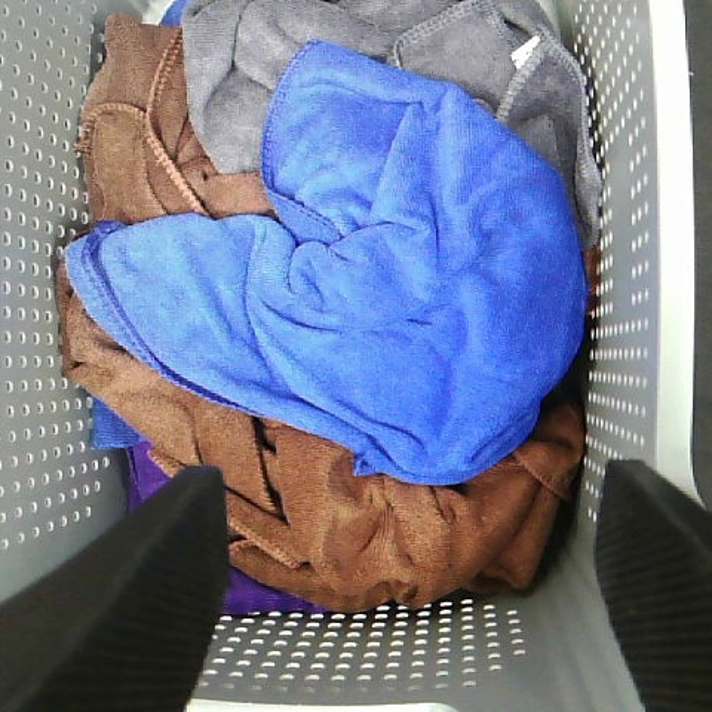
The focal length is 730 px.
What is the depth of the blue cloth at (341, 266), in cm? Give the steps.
Actual size ≈ 17.3 cm
Edge pixels: (256, 414), (447, 84)
Size in the image = sqrt((447 - 256)^2 + (414 - 84)^2) = 381 px
Distance from the camera = focal length * actual size / size in the image = 730 * 17.3 / 381 = 33.1 cm
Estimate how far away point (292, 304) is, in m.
0.338
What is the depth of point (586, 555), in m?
0.331
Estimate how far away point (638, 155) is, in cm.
26.5
